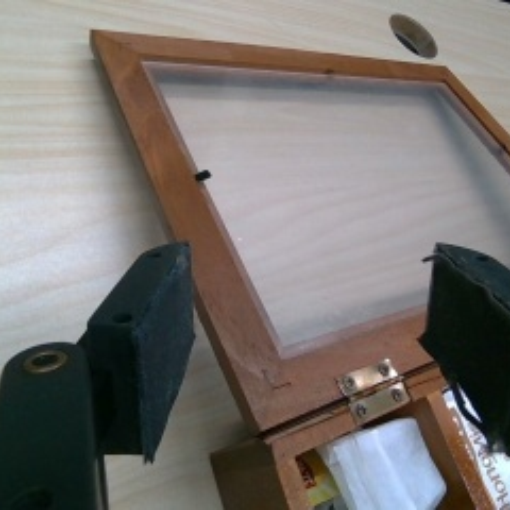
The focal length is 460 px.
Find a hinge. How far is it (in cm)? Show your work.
Location: (372, 385)
Endpoints: (362, 368), (385, 414)
Size in the image = sqrt((385 - 362)^2 + (414 - 368)^2) = 51 px
Real size ≈ 1.6 cm
Distance from the camera = focal length * real size / size in the image = 460 * 1.6 / 51 = 14.4 cm
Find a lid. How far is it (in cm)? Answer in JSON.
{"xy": [332, 162], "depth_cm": 26.7}
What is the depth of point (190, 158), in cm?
18.6
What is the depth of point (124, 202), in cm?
19.7
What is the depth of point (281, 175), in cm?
24.5
